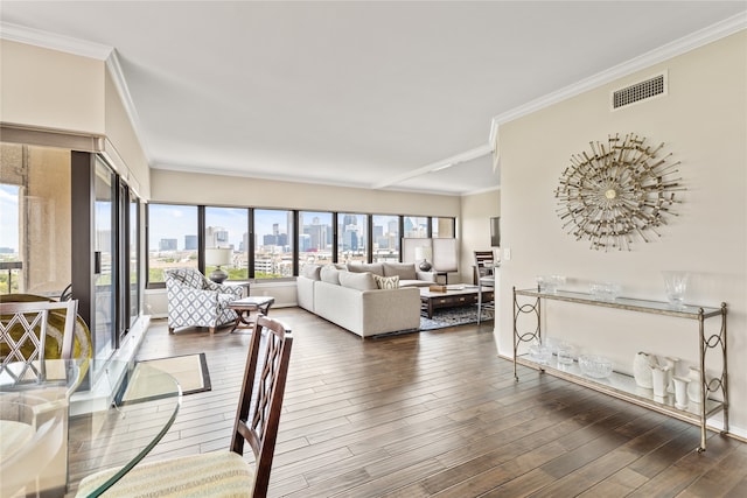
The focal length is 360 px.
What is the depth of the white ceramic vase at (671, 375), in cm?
254.9
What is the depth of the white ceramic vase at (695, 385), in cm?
238.7
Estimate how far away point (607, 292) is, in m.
2.88
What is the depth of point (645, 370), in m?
2.61
